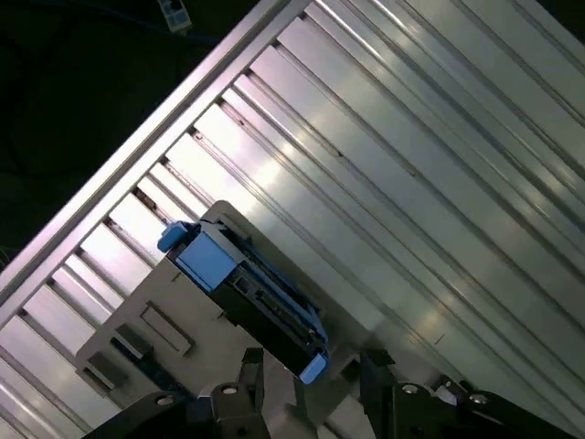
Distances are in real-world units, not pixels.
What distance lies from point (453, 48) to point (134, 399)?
1.536ft

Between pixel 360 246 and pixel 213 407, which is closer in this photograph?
pixel 213 407

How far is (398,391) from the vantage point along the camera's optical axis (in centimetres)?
11.5

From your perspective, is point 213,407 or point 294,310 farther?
point 294,310

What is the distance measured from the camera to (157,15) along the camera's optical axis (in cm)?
117.7

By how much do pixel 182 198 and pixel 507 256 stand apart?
33.0 centimetres

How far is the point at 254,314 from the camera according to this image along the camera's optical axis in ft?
0.648

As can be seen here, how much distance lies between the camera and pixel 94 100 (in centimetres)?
117.9

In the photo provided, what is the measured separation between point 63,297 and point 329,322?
259mm

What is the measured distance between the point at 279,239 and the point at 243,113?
128 millimetres

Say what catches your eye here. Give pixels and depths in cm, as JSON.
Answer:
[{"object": "disk", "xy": [246, 287], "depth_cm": 20.0}]

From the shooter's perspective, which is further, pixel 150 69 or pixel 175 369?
pixel 150 69

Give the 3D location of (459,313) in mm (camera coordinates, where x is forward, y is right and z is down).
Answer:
(360, 169, 89)

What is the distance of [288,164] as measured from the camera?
35.9 centimetres

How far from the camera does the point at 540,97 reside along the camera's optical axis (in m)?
0.367

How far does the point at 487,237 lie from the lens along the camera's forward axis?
0.363 metres

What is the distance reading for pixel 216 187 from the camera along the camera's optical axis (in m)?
0.355

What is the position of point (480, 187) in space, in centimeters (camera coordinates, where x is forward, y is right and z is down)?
(36.3, 19.1, -3.6)
